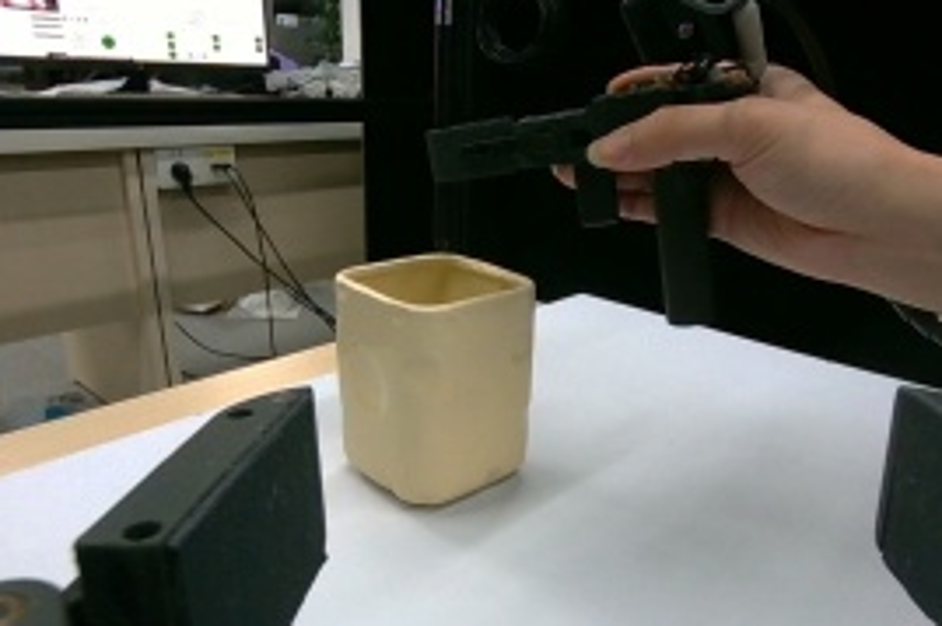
A vertical partition drawn in the image halfway between the monitor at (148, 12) and the cup splits the picture in two. Which part holds the monitor: left or right?
left

If the monitor were stacked directly on top of the cup, which way would the monitor have to shift sideways in the image: right or left?
right

Moving at the same steady speed straight from the camera, which could the gripper reach last, the cup or the monitor?
the monitor

If a fog effect that thickens with distance were added to this image, which of the monitor or the cup would stay more clearly visible?
the cup

